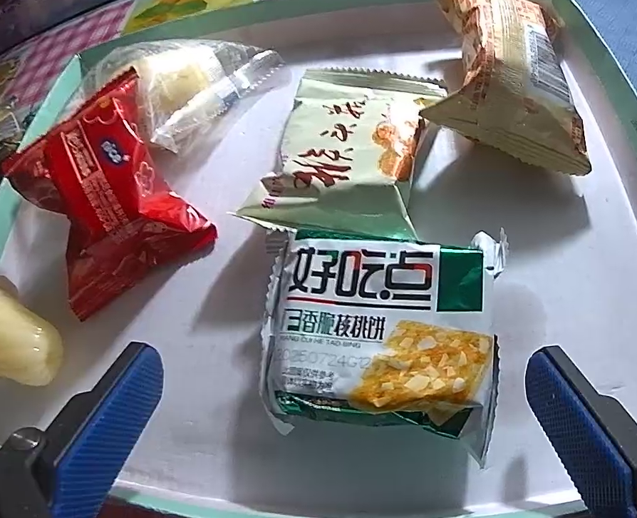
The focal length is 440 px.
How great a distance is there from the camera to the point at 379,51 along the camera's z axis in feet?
0.69

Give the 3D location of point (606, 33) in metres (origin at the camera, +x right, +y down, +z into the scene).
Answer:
(0.169, -0.129, 0.191)

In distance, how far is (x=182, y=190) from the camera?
7.55 inches

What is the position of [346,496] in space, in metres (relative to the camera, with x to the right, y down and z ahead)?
(0.008, 0.074, 0.123)

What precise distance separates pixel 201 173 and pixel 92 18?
0.28m

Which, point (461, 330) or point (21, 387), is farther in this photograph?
point (21, 387)

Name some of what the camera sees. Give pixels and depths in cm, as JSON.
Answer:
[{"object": "red packet", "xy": [105, 185], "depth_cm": 14.5}, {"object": "beige packet", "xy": [348, 150], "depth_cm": 15.5}, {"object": "green-and-white biscuit packet", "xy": [382, 335], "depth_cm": 11.4}, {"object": "jelly cup", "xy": [8, 339], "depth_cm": 13.9}, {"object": "orange-patterned packet", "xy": [517, 86], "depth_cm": 13.6}]

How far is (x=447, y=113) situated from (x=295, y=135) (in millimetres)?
59

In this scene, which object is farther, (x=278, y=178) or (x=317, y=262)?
(x=278, y=178)

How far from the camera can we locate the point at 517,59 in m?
0.14

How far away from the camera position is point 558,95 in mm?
137

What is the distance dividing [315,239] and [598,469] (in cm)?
10.0

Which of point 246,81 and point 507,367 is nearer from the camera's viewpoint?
point 507,367

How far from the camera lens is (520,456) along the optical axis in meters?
0.12

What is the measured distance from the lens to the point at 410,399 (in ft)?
0.34

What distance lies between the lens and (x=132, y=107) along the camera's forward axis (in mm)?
160

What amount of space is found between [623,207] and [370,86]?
0.388 ft

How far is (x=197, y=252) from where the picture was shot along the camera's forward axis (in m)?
0.17
